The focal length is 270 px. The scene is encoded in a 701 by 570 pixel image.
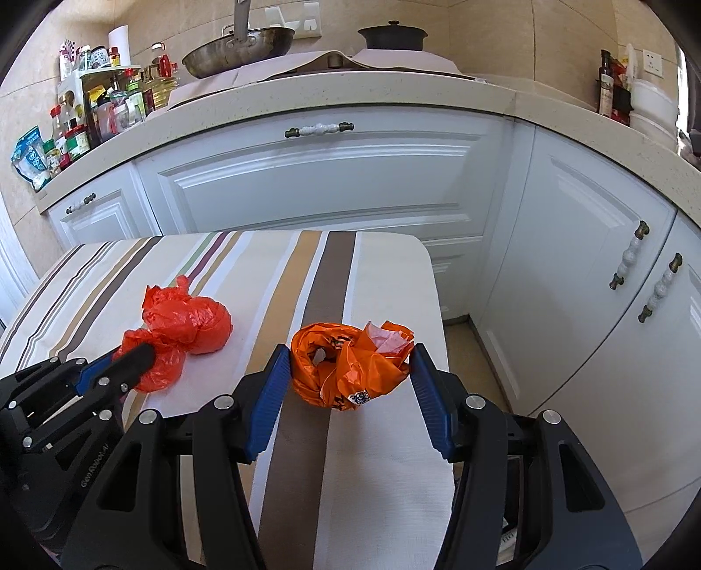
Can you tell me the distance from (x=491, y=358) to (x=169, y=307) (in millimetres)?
808

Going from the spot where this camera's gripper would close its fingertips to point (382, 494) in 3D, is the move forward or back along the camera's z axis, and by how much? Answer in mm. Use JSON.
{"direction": "back", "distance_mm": 24}

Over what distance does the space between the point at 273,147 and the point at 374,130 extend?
18.6 cm

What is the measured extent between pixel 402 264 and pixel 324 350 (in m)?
0.14

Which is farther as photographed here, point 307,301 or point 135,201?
point 135,201

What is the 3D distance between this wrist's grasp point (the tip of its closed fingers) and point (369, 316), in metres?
0.07

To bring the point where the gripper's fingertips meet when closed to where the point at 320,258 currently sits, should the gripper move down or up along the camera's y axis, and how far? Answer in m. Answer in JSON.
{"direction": "up", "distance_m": 0.059}

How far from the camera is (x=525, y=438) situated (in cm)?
6.1

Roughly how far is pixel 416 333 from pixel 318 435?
3.80 inches

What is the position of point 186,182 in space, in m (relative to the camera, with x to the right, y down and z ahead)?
(-0.328, -0.200, 0.441)

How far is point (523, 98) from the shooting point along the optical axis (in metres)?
0.36

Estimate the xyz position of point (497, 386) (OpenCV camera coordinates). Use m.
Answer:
(0.450, 0.321, 0.704)

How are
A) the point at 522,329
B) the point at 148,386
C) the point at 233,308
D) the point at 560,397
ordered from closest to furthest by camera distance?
the point at 148,386 → the point at 233,308 → the point at 560,397 → the point at 522,329

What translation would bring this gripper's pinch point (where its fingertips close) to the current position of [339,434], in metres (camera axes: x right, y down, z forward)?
(-0.008, 0.047, 0.004)

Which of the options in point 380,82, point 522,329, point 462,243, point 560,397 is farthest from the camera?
point 462,243

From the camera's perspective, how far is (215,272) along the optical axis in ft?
0.82

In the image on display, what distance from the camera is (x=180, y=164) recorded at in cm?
41.1

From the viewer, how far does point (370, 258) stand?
0.823ft

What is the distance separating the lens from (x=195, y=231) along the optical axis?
1.694 feet

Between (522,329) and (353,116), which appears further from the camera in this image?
(522,329)

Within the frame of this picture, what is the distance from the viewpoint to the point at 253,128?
0.40 meters

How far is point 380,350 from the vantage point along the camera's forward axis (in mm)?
112

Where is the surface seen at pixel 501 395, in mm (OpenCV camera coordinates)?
(456, 340, 677)

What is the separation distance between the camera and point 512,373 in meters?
0.60

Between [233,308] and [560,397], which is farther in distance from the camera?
[560,397]

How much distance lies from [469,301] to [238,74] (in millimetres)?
874

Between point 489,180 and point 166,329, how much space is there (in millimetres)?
632
